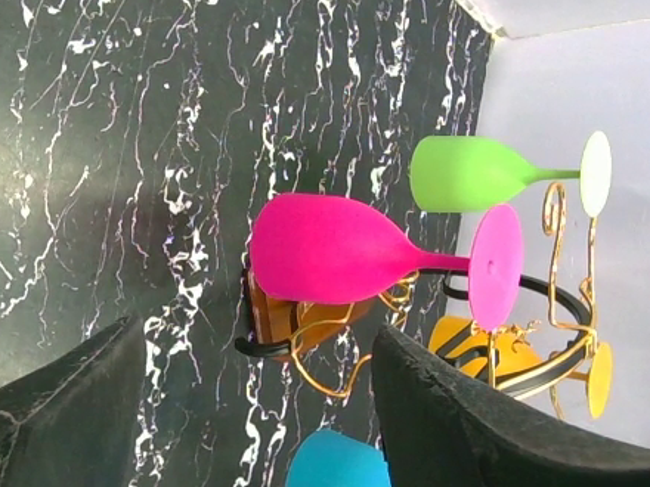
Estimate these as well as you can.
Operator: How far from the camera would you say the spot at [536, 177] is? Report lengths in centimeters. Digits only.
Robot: 57.5
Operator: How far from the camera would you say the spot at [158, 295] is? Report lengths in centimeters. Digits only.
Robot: 49.5
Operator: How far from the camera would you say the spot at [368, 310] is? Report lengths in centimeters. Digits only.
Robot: 74.1
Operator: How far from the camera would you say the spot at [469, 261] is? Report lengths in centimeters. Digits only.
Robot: 32.7
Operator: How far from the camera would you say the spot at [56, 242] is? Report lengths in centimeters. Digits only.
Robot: 42.0
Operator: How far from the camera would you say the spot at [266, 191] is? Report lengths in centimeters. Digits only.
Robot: 58.7
